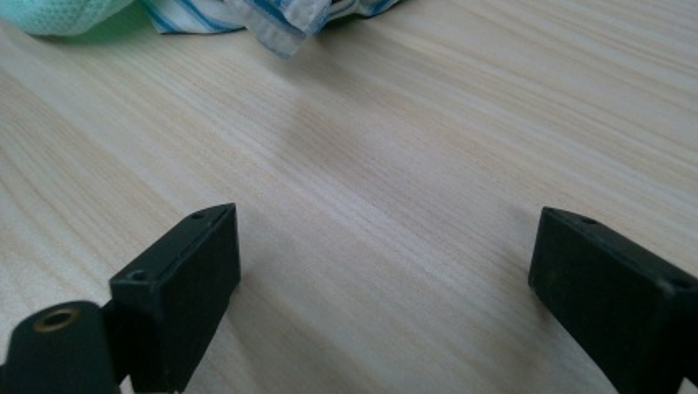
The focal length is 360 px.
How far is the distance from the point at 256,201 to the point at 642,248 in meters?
0.097

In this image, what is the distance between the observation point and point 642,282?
5.8 centimetres

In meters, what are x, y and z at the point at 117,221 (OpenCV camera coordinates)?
(-0.072, 0.008, 0.111)

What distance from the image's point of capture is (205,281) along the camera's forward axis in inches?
2.74

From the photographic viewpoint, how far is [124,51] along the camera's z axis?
5.79 inches

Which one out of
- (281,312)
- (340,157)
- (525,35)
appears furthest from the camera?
(525,35)

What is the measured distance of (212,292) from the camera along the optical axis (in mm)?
73

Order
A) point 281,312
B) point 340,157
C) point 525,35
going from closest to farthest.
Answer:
point 281,312, point 340,157, point 525,35

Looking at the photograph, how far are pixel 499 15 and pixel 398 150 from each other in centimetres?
8.9

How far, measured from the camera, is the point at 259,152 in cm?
12.3

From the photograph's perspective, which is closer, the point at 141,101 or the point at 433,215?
the point at 433,215

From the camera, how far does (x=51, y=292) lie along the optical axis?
101 millimetres

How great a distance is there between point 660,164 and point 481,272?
0.255 ft

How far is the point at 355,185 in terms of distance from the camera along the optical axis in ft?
0.384

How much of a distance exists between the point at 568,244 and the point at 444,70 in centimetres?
9.1

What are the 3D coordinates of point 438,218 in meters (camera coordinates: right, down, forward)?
(0.028, 0.007, 0.111)

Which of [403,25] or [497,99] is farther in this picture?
[403,25]

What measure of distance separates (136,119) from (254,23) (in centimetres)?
5.8

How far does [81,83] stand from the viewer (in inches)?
5.47

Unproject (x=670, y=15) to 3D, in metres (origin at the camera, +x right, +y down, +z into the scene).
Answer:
(0.142, -0.080, 0.158)

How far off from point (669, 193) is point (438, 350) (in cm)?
9.3

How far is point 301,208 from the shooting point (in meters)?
0.113
